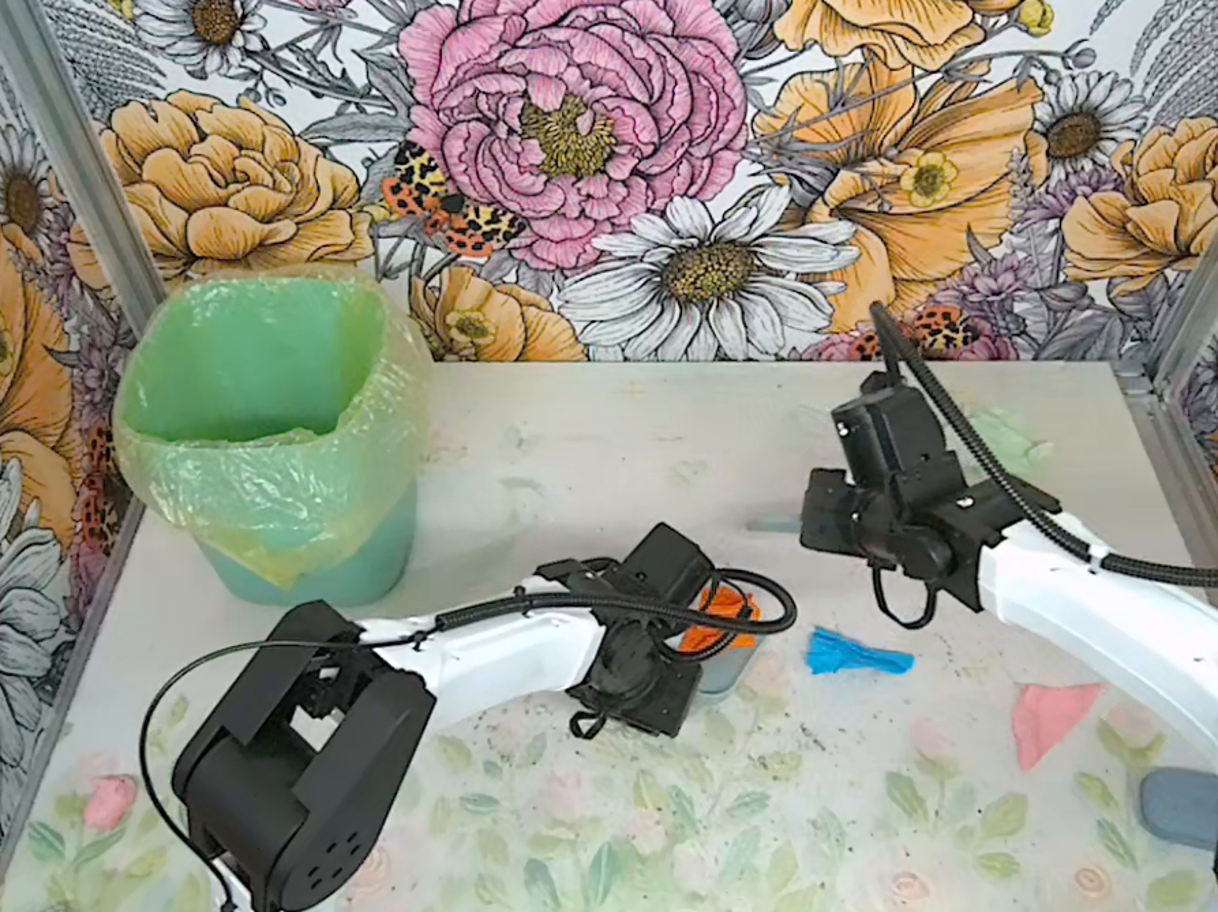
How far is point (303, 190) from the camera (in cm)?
107.6
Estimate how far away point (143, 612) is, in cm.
101.2
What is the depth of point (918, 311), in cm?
122.6
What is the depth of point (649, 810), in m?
0.895
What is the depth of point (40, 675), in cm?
97.7
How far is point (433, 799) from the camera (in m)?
0.901
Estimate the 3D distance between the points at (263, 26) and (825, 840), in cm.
87.7
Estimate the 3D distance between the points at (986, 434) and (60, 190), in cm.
98.9
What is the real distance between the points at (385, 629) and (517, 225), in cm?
66.3
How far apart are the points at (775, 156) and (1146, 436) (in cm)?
54.1
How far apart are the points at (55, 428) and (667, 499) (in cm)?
61.0
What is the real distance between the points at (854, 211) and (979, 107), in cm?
15.8
